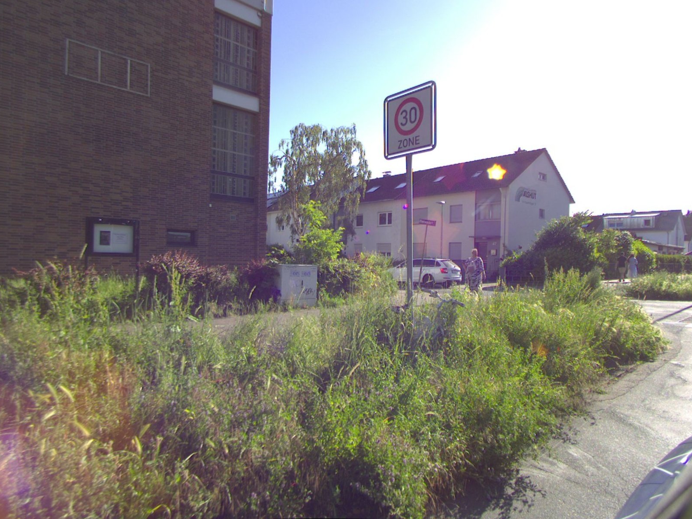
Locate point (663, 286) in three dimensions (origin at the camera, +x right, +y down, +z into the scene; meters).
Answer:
(12.59, 1.05, 17.76)

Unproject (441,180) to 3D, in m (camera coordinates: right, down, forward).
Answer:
(7.77, -6.23, 35.52)

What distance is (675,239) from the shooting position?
7236cm

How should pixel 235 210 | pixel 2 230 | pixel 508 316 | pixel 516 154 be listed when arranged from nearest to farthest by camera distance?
pixel 508 316 < pixel 2 230 < pixel 235 210 < pixel 516 154

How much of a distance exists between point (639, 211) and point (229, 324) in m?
89.5

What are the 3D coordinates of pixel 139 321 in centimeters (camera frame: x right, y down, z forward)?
(-398, 114, 806)

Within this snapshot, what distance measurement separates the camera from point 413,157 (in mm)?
4501

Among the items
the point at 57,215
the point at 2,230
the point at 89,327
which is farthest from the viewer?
the point at 57,215

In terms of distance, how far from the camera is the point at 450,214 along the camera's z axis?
33.3m

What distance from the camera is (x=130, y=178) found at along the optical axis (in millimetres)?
11806

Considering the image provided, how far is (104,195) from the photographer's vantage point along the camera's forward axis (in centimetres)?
1136

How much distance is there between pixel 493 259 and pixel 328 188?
41.4 feet

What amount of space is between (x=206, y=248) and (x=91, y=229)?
548 centimetres

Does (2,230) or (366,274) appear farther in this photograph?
(366,274)

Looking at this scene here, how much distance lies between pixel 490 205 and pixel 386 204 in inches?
366

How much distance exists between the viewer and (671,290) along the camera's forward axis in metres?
17.6

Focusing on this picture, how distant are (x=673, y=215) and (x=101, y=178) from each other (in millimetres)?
88520

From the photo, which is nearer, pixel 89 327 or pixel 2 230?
pixel 89 327

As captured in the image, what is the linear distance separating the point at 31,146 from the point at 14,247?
243 cm

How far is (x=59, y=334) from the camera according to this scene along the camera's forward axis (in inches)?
261

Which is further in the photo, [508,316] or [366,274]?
[366,274]

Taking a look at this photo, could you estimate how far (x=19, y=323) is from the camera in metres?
6.86

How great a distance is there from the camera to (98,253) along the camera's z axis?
8.07 m
